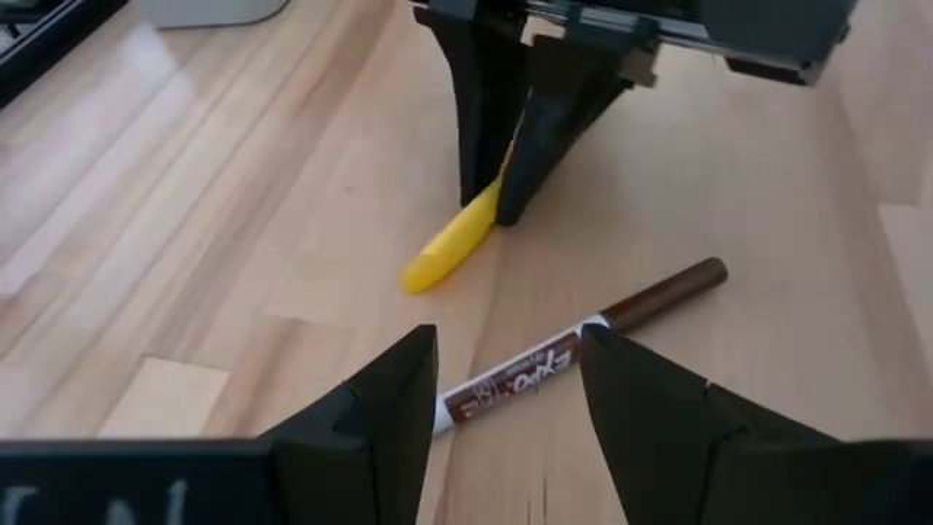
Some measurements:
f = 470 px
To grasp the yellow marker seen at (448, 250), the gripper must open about 15mm.
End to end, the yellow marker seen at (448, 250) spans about 53mm.
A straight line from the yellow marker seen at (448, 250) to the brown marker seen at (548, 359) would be 59mm long.
